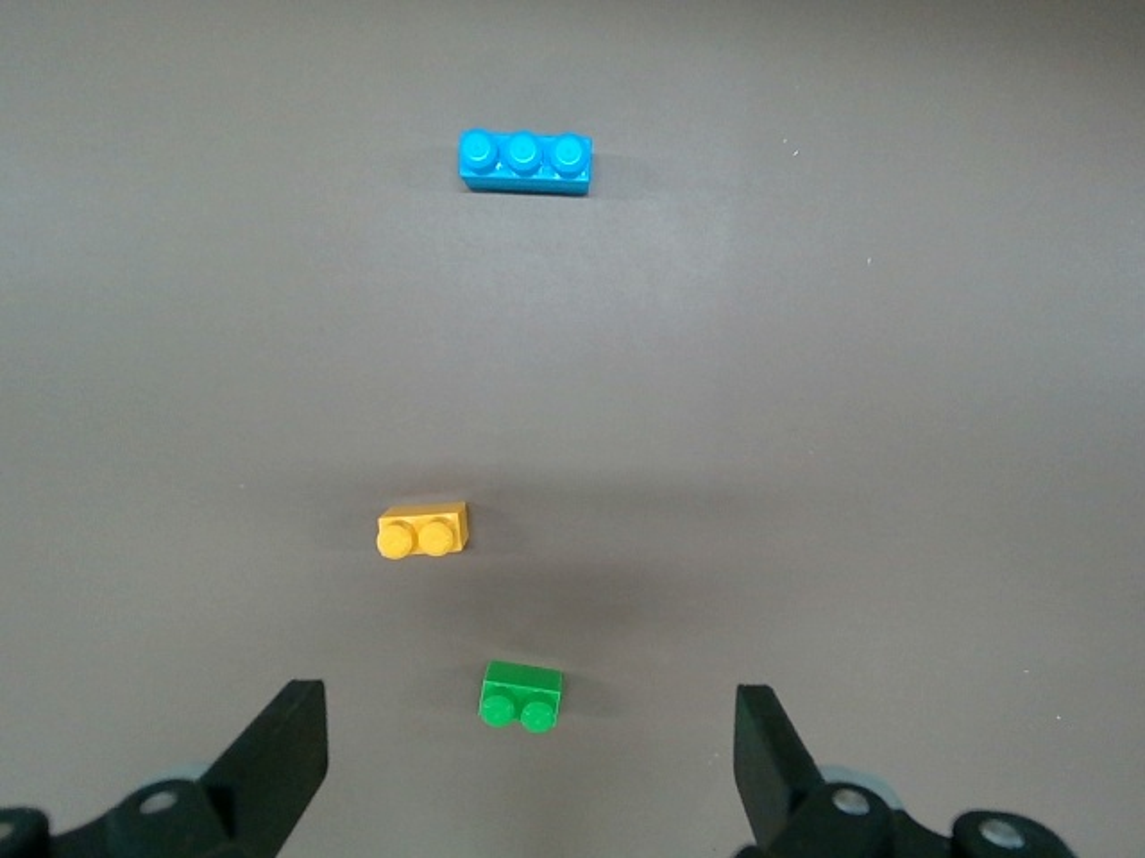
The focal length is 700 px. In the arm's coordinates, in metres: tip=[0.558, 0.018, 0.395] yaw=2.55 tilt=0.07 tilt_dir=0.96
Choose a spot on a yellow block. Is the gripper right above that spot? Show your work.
Yellow block: pixel (435, 528)
Where the gripper would land: (566, 433)
Offset right in the image ≈ -0.099 m
Offset up in the image ≈ -0.063 m
Image right, in the arm's axes = (cos(yaw), sin(yaw)) = (cos(2.55), sin(2.55)) = (-0.830, 0.558)
Image up, in the arm's axes = (-sin(yaw), cos(yaw)) = (-0.558, -0.830)
Move = offset right × image right + offset up × image up = -0.099 × (-0.830, 0.558) + (-0.063) × (-0.558, -0.830) = (0.117, -0.003) m
Target = tip + move = (0.558, 0.018) + (0.117, -0.003) = (0.675, 0.015) m
Distance to move = √(0.117² + (-0.003)²) = 0.117 m
Lined up (within 0.02 m)? 0.117 ≥ 0.02, so no
